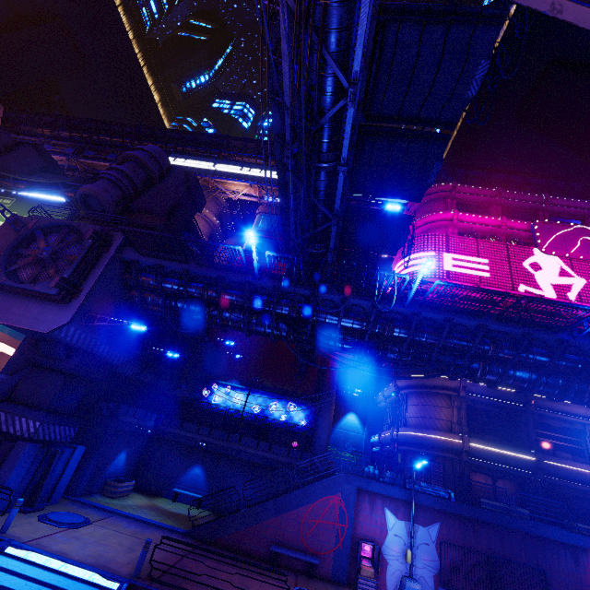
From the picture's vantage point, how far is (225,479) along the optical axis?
22.2m

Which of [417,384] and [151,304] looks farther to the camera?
[417,384]

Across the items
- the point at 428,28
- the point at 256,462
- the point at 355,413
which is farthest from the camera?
the point at 355,413

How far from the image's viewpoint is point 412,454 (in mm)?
24391

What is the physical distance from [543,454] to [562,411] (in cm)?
371

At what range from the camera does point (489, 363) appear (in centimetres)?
1488

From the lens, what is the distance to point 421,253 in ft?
98.5

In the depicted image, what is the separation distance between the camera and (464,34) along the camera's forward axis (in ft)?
34.5

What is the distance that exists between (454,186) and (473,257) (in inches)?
426

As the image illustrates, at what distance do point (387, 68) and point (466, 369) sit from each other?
46.5ft

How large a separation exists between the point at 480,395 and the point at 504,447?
3.76m

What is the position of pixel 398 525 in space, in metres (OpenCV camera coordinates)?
(5.53, 12.30, 15.72)

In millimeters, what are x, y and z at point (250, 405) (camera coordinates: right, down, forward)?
(-4668, 11501, 30797)

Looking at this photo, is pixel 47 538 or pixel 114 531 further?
pixel 114 531

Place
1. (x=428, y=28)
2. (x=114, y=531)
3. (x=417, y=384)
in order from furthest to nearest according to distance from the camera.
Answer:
(x=417, y=384)
(x=114, y=531)
(x=428, y=28)

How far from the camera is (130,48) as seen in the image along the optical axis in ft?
237

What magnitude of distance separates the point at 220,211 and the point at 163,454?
42.2 meters

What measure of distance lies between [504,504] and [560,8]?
21428 mm

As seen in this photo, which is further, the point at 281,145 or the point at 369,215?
the point at 369,215

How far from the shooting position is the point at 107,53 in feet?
220

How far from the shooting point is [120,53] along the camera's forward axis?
69.7 m

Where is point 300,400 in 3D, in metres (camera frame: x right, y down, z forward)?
(0.63, 11.03, 30.81)

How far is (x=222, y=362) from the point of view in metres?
33.8
